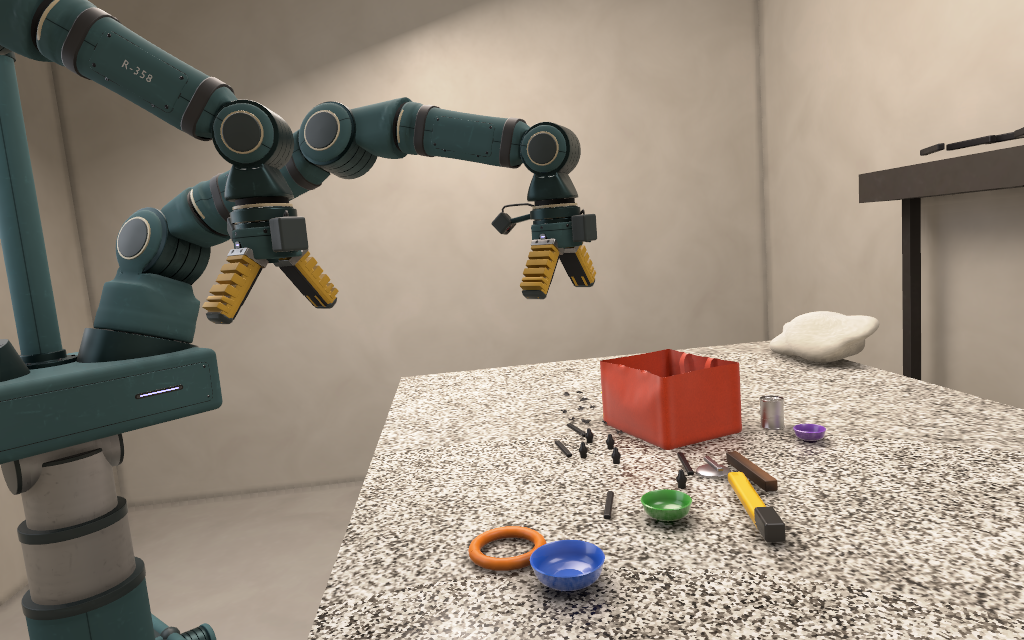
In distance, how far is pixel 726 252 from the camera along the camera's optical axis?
10.992 feet

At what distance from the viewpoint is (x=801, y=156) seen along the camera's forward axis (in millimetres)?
2958

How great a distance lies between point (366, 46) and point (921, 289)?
8.558 ft

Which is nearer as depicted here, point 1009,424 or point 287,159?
point 287,159

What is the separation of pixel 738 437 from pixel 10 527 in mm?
2675

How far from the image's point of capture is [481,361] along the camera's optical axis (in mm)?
3285

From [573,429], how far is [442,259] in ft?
6.513

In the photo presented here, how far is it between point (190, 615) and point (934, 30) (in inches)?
125.26

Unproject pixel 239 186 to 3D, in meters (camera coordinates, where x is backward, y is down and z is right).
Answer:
(-0.669, -0.141, -0.288)

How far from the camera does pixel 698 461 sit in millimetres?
1125

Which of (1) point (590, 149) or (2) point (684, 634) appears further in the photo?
(1) point (590, 149)

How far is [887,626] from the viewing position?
635 mm

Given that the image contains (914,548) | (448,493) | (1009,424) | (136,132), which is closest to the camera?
(914,548)

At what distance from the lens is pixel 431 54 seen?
3.089 meters

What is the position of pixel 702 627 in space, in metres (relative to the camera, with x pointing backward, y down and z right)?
(-0.658, 0.319, 0.198)

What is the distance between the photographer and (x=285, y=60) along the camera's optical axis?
3.025 m

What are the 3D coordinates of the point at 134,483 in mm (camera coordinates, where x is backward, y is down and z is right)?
(-3178, 821, -1895)

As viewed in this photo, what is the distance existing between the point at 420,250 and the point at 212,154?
1.084 m

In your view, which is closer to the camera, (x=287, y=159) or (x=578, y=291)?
(x=287, y=159)

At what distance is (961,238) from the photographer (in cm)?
208.2

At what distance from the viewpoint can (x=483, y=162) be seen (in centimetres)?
89.1

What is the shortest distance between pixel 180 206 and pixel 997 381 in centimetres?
231.1

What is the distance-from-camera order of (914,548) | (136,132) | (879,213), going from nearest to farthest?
(914,548), (879,213), (136,132)
